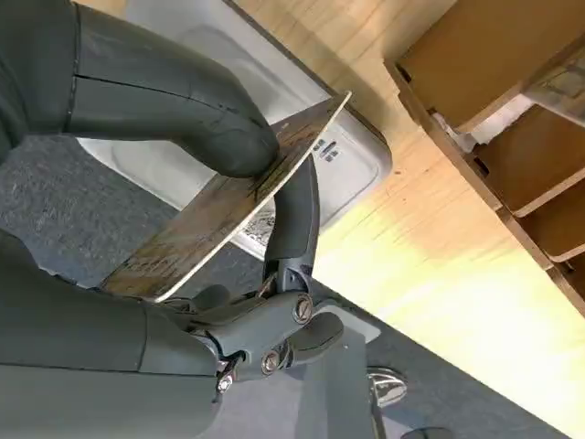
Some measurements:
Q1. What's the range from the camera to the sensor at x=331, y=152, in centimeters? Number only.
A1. 16.9

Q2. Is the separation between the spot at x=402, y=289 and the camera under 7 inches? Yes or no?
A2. No.

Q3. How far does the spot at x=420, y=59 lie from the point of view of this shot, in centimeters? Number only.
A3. 16.3

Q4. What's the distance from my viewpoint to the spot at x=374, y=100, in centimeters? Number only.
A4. 18.8

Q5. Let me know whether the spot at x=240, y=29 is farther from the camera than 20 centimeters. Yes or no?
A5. No.

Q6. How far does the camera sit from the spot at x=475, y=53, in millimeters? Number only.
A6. 137

